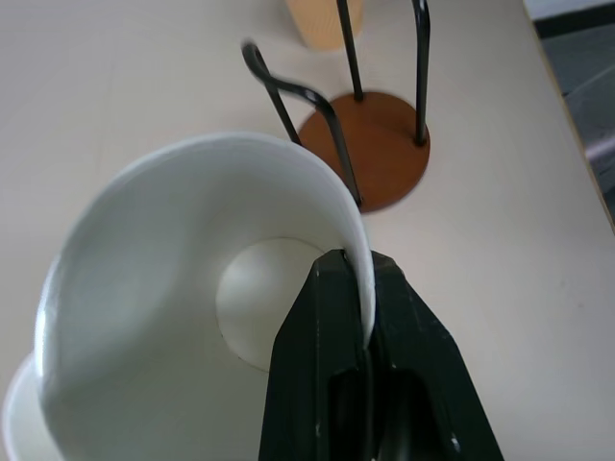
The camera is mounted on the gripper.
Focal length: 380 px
**Question:** Measure how far the point at x=174, y=268 and the point at x=399, y=211 are from each other. [inches]
**Answer:** Approximately 7.7 inches

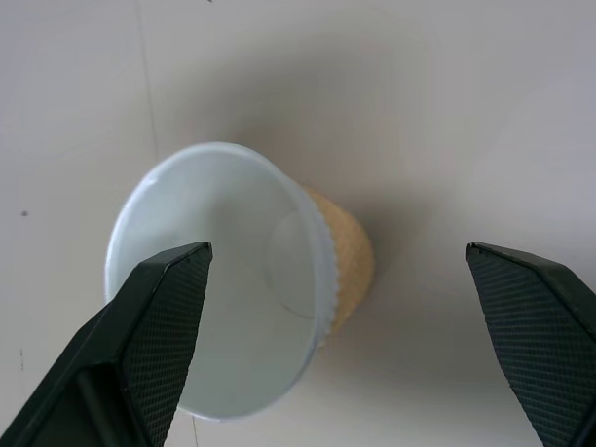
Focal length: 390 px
**Question:** Measure how far the point at x=536, y=420 and the point at x=385, y=149 are from each other. [inches]
**Answer:** Approximately 4.7 inches

